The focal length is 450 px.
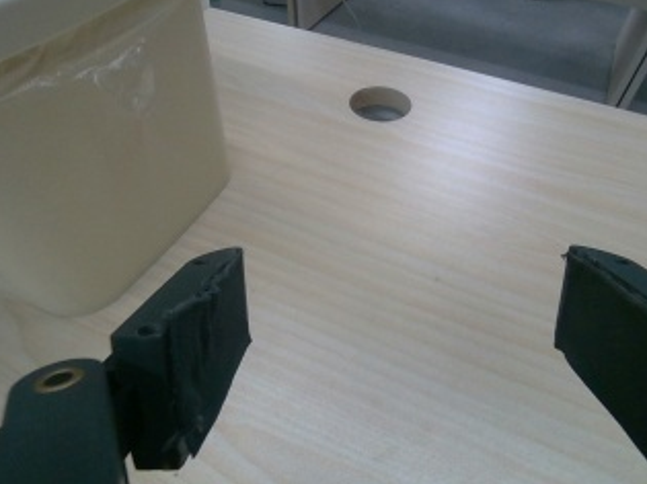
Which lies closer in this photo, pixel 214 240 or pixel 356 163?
pixel 214 240

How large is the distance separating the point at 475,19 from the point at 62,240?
2.014 meters

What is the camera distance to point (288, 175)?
30.4 centimetres

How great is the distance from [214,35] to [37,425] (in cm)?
44.0

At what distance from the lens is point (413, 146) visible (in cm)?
32.1

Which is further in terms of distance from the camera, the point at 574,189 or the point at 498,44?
the point at 498,44

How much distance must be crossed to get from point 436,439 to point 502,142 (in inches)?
8.79

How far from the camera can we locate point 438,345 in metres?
0.222

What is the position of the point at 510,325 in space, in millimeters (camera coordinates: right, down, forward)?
(99, 44, 228)

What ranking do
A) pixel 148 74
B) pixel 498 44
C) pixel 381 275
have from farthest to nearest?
pixel 498 44, pixel 381 275, pixel 148 74

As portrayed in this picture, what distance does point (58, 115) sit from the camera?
0.172m

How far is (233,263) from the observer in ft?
0.305

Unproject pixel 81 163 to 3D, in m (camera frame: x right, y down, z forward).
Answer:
(-0.098, -0.032, 0.191)

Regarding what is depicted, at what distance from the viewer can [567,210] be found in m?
0.277

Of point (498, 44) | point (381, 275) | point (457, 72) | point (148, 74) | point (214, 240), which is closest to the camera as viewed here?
point (148, 74)

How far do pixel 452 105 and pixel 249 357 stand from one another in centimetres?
25.6

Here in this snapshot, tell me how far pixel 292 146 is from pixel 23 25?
0.622ft

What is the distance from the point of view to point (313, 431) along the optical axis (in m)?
0.199

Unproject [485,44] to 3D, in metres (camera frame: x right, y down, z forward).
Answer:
(0.637, -0.776, 1.689)

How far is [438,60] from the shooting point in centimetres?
161.5

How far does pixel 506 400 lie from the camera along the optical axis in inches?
8.00

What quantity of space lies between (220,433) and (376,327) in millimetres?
88

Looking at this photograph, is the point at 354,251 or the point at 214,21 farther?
the point at 214,21
